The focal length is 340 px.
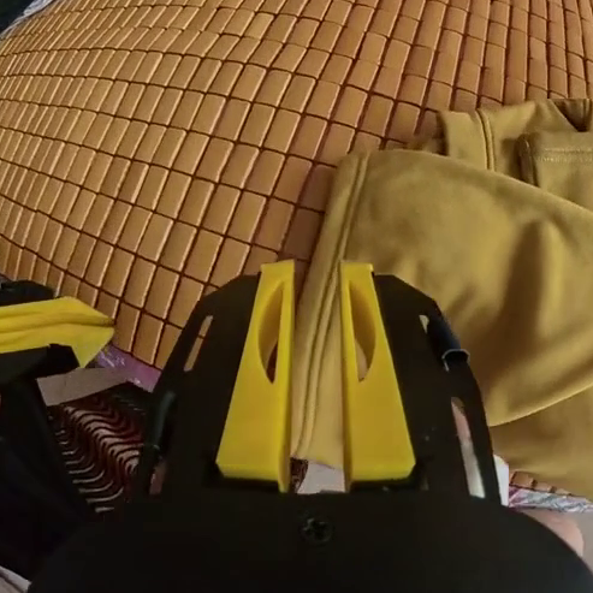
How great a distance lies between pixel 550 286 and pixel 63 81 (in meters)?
0.47

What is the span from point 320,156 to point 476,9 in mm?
237

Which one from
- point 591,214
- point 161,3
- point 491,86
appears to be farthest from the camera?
point 161,3

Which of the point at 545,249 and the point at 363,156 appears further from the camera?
the point at 363,156

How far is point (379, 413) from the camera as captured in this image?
6.9cm

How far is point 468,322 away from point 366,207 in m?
0.09

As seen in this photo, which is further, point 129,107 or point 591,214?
point 129,107

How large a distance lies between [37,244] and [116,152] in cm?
11.3

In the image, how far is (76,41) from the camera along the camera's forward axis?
27.3 centimetres

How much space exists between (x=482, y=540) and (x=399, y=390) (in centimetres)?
3.7

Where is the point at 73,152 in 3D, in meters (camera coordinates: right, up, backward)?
(-0.211, 0.129, -0.259)

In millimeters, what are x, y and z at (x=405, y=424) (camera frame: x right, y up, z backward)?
(23, -27, -66)

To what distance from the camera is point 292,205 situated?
0.759 feet

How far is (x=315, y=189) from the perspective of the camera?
0.753ft

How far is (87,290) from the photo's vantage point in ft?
0.81

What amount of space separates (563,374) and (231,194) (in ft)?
0.80

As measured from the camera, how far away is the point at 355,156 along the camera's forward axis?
0.21 m

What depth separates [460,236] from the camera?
0.586 ft

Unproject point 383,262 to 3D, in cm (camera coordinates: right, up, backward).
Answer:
(5.2, 2.0, -19.6)

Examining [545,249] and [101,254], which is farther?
[101,254]

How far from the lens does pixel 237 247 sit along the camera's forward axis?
233 millimetres

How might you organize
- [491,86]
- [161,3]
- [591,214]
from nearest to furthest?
[591,214]
[491,86]
[161,3]

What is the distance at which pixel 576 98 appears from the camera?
201mm
